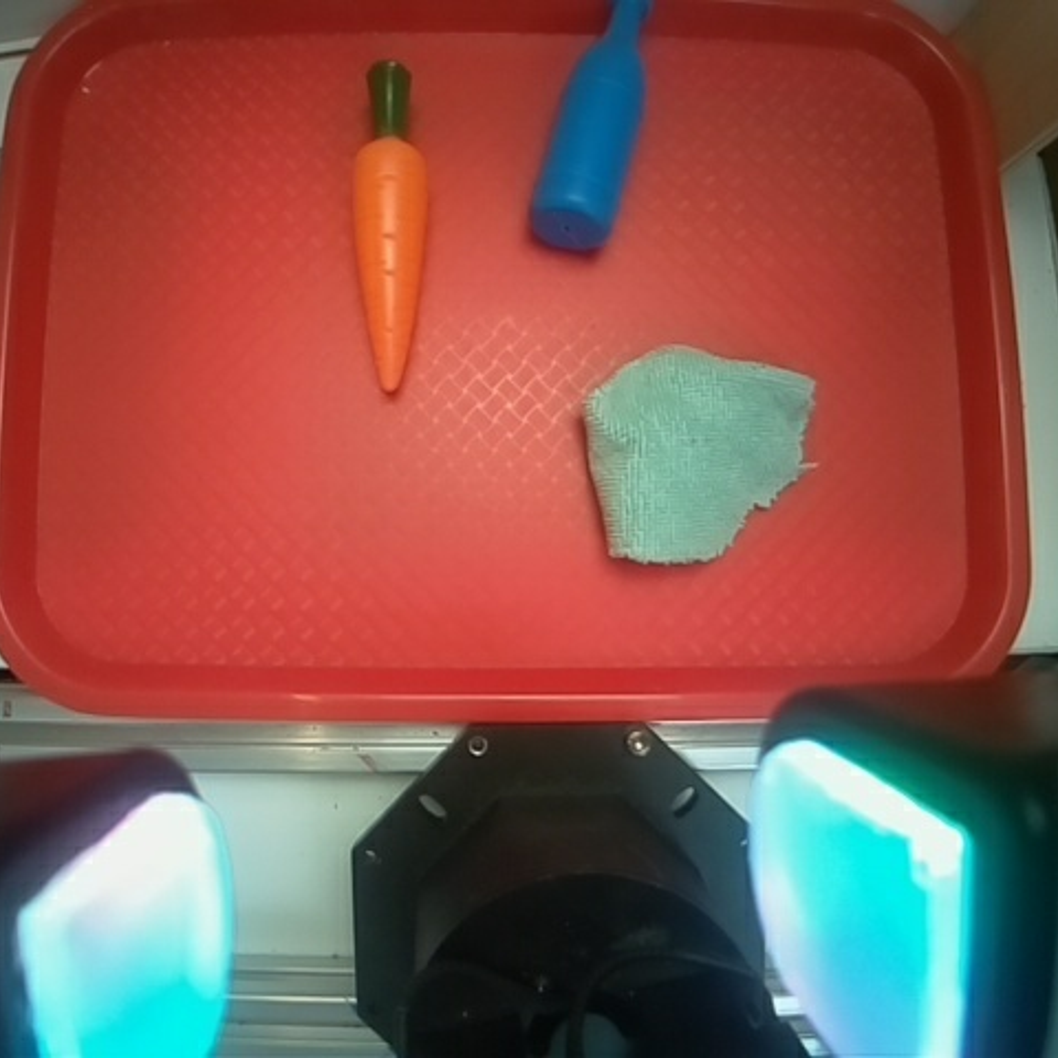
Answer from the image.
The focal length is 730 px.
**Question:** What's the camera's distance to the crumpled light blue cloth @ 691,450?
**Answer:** 29.3 cm

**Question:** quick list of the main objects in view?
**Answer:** carrot, bottle, cloth, tray, gripper fingers

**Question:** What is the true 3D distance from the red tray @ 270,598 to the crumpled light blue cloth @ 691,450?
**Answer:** 18.1 cm

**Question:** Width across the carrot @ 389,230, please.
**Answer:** 2.9 cm

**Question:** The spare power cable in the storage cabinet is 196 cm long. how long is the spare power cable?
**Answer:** The spare power cable is 196 cm long.

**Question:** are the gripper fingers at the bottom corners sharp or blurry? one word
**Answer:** blurry

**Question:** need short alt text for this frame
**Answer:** Toy carrot, blue bottle and green cloth on a red tray

